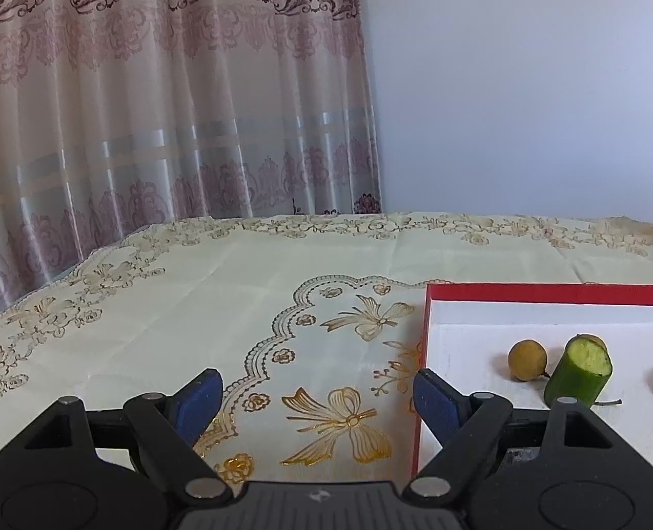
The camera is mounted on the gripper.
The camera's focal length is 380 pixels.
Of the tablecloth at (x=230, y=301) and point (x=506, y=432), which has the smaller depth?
point (x=506, y=432)
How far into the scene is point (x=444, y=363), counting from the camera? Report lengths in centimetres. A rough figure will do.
25
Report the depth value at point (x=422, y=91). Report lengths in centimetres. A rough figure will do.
112
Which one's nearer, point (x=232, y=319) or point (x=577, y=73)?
point (x=232, y=319)
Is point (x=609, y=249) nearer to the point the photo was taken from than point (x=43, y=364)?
no
